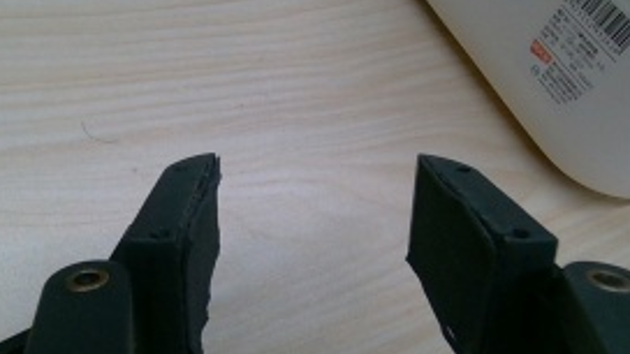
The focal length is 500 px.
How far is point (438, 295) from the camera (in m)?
0.093
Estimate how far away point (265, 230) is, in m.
0.157
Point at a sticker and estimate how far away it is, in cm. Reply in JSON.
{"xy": [591, 33], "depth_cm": 15.4}
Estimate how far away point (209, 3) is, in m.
0.215
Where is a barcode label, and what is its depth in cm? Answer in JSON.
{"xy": [591, 1], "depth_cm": 15.2}
